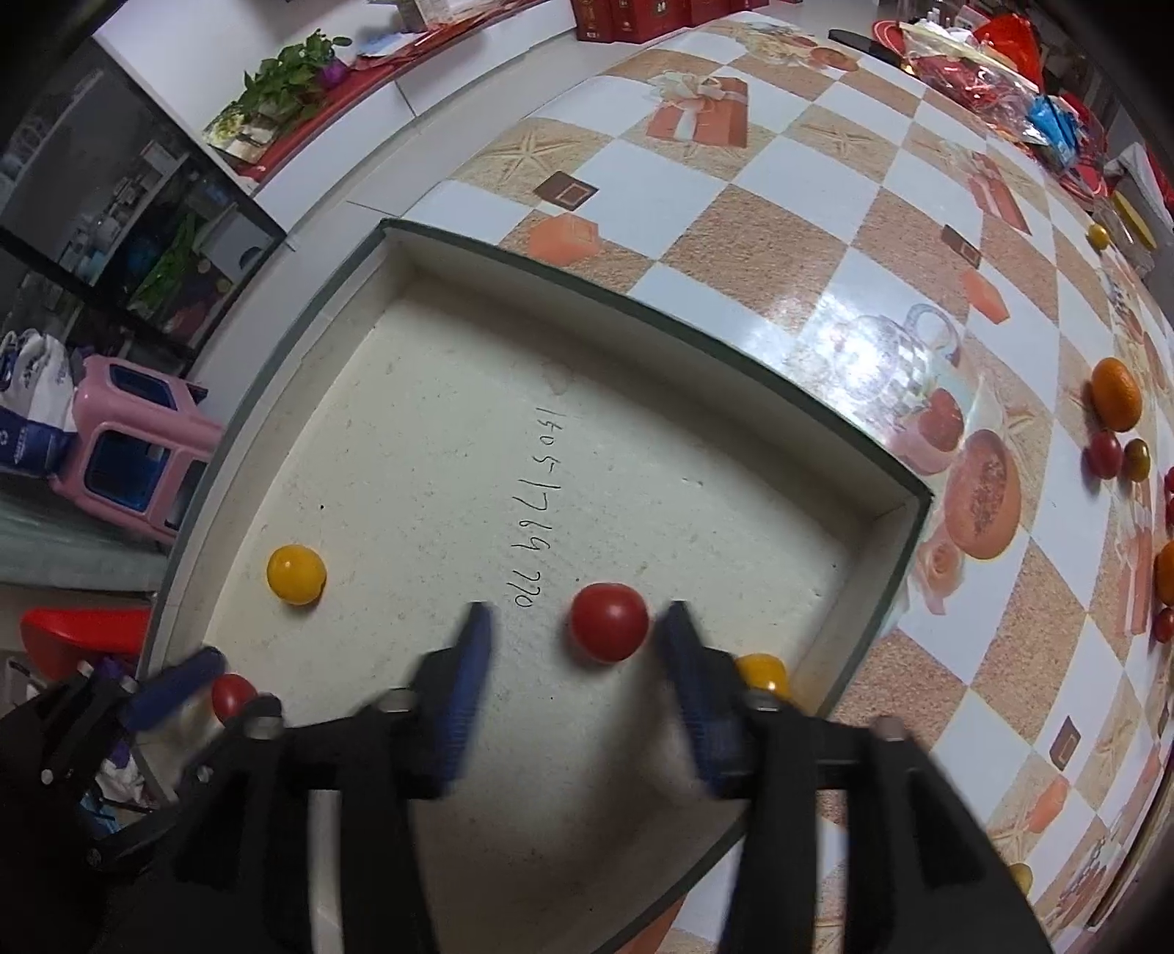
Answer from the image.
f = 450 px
If the yellow cherry tomato @ (295,571) were spun around to face directly toward the red tomato @ (609,614), which side of the picture would it be facing, left or right?
right

If the red tomato @ (609,614) tows the yellow cherry tomato @ (295,571) behind it, which way is the pair heading in the image, right or left?
right

